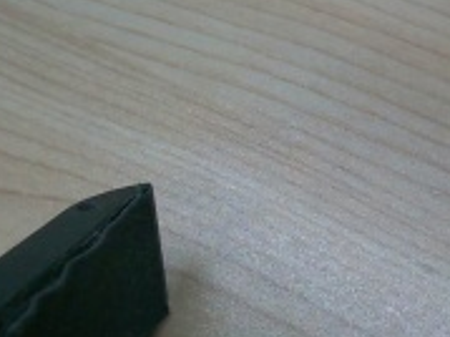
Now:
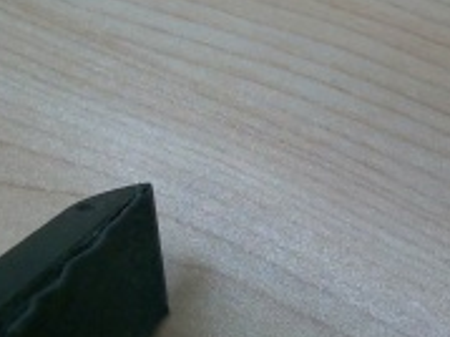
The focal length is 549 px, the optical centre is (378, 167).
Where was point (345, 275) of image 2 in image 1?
[321, 280]
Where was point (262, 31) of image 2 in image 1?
[243, 34]
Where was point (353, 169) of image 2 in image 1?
[330, 173]
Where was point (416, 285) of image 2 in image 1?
[391, 290]
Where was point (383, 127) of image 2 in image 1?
[361, 130]
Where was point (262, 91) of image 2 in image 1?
[241, 95]
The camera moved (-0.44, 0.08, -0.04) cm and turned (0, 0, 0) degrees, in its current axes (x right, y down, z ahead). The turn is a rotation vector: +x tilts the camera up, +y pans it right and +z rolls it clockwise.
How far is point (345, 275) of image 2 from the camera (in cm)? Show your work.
Match in image 1: (321, 280)
Lens distortion: small
Without the rotation = (321, 280) rotated by (0, 0, 0) degrees = (321, 280)
Parallax in x = 321 - 345 = -24 px
Pixels from centre = 321 - 378 = -57 px
Depth = (focal length × move right - pixels from centre × move ahead) / parallax = (549 × (-0.44) - (-57) × (-0.04)) / (-24) = (-241.56 - 2.28) / (-24) = -243.84 / (-24) = 10.2 cm
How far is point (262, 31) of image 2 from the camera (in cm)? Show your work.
Match in image 1: (243, 34)
Lens distortion: small
Without the rotation = (243, 34) rotated by (0, 0, 0) degrees = (243, 34)
Parallax in x = 243 - 262 = -19 px
Pixels from centre = 243 - 378 = -135 px
Depth = (focal length × move right - pixels from centre × move ahead) / parallax = (549 × (-0.44) - (-135) × (-0.04)) / (-19) = (-241.56 - 5.4) / (-19) = -246.96 / (-19) = 13.0 cm
